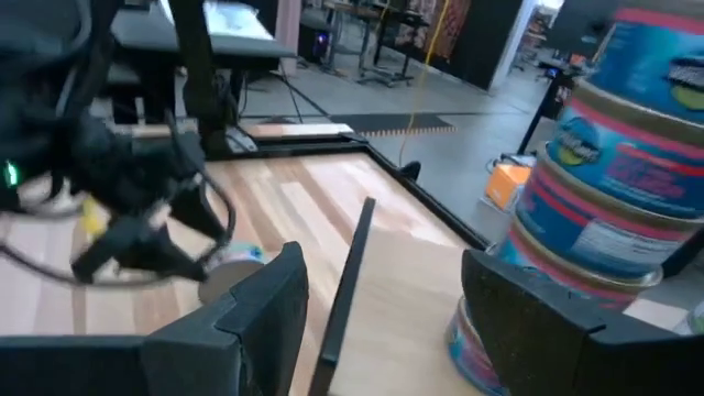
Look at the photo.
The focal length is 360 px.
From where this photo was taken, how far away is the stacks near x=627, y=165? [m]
0.162 m.

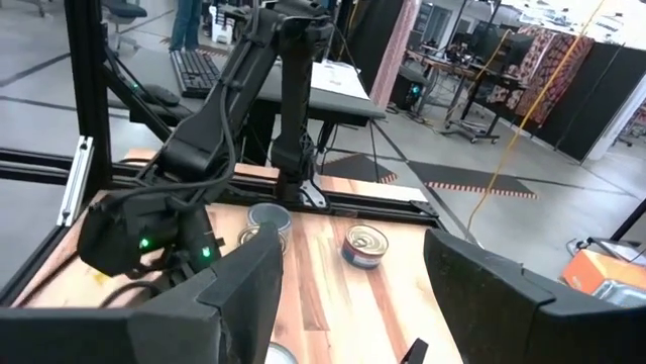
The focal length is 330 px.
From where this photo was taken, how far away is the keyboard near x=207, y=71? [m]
1.094 m.

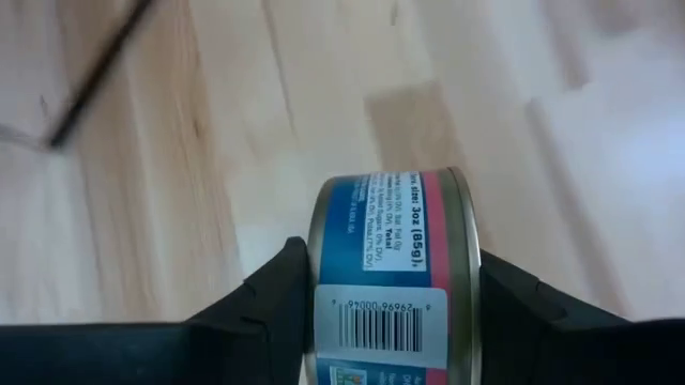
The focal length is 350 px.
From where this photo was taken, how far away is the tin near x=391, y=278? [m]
0.083 m.

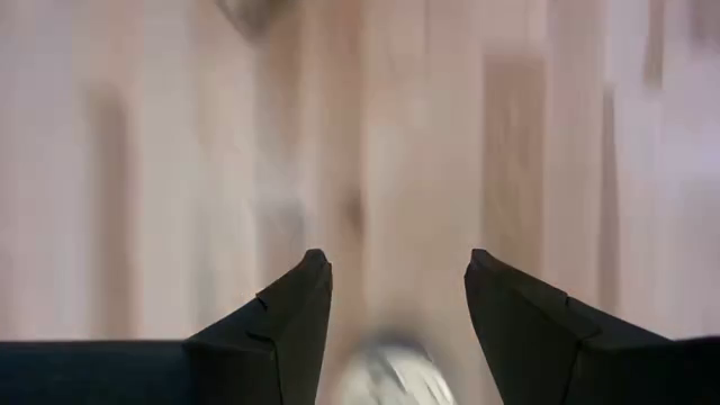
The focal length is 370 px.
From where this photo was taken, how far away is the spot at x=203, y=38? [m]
0.273 m.

